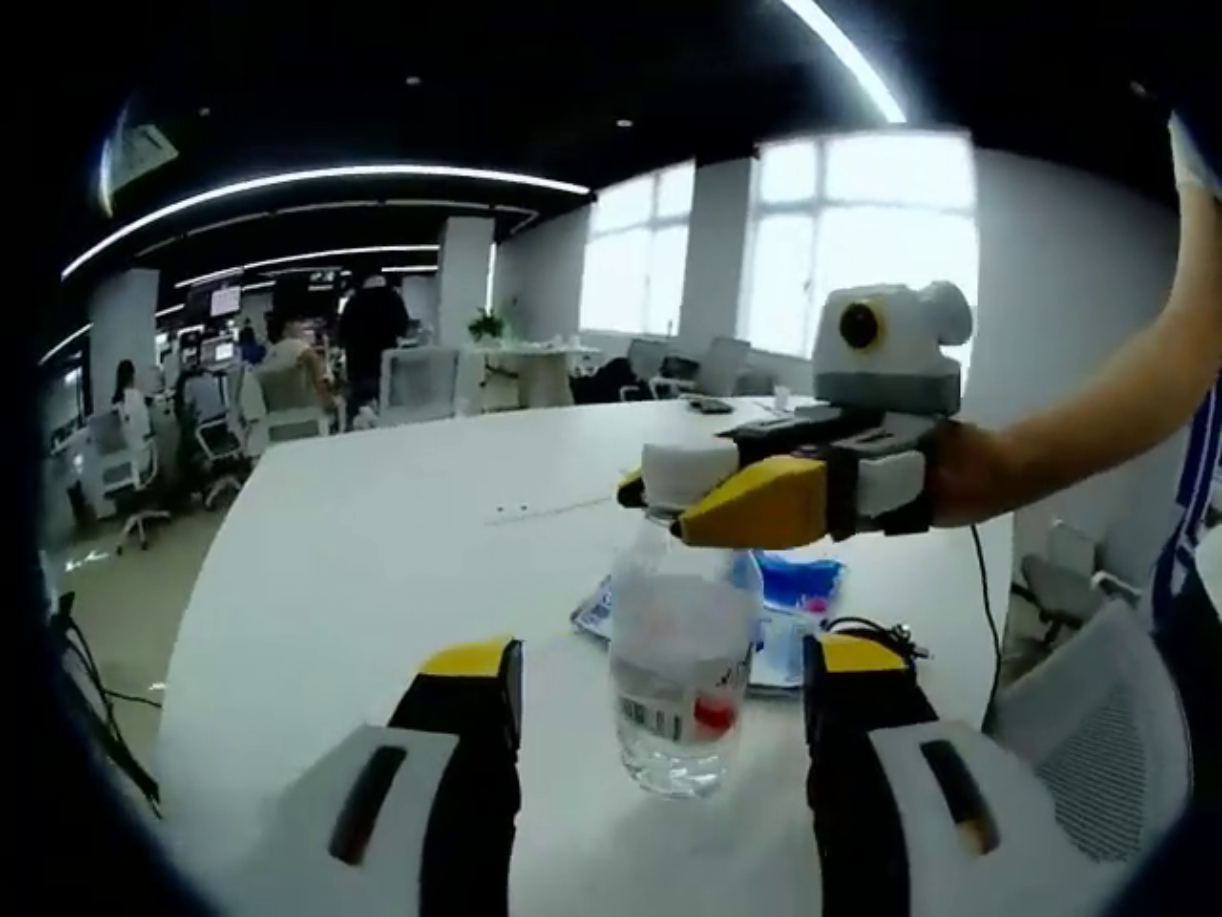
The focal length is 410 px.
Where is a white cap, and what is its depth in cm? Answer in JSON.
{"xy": [680, 472], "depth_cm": 12.6}
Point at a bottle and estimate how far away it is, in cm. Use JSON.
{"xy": [684, 602], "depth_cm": 12.0}
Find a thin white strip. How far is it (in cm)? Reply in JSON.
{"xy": [392, 170], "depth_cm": 245.2}
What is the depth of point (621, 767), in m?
0.217
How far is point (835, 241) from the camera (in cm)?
218.5
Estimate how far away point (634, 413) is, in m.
1.191
